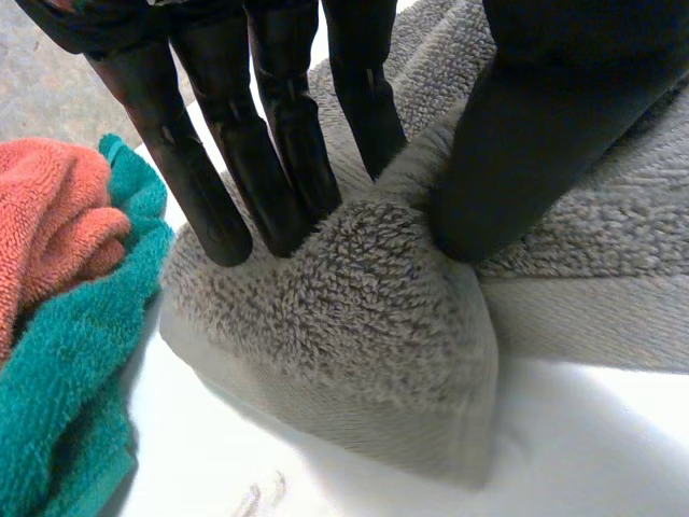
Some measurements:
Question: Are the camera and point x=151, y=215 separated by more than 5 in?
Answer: Yes

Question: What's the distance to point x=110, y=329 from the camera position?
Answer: Approximately 7.4 in

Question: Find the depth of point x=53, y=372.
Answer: Approximately 6.0 in

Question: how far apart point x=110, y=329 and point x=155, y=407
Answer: Approximately 1.7 in

